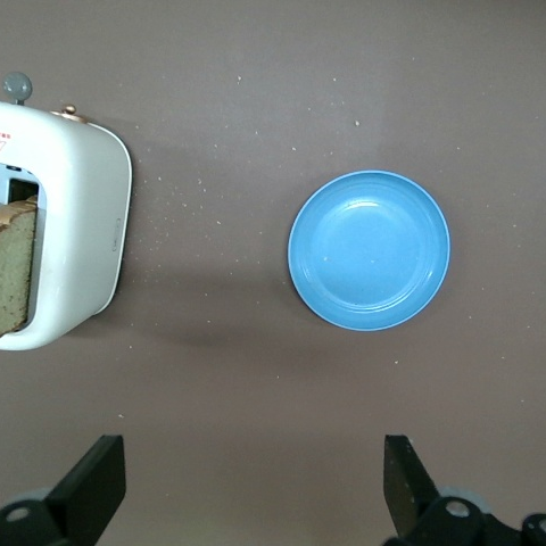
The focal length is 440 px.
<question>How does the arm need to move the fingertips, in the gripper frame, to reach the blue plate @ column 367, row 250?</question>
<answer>Right by 11.5 cm / up by 6.2 cm / forward by 39.7 cm</answer>
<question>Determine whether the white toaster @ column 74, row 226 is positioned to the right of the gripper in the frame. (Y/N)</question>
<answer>N</answer>
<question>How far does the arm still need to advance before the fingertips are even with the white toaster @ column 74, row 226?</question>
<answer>Around 23.9 cm</answer>
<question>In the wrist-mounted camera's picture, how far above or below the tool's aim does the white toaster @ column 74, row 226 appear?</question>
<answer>Up by 8.8 cm</answer>
